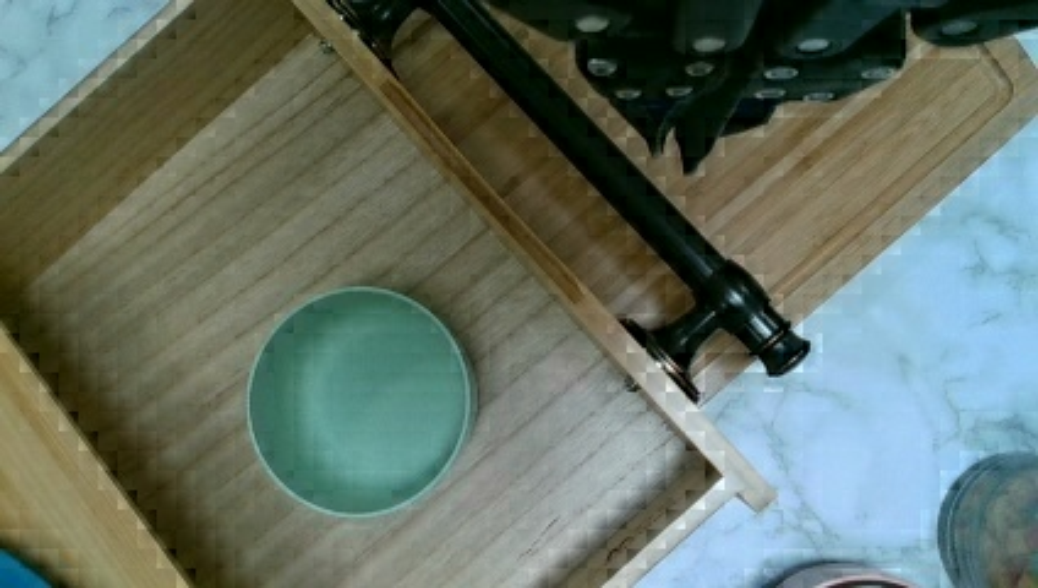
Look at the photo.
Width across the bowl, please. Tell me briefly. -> 11.5cm wide.
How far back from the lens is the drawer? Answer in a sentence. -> It's roughly 44.5cm from the lens.
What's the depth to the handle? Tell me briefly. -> Maybe 36.7cm.
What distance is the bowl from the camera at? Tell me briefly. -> Depth: 41.7cm.
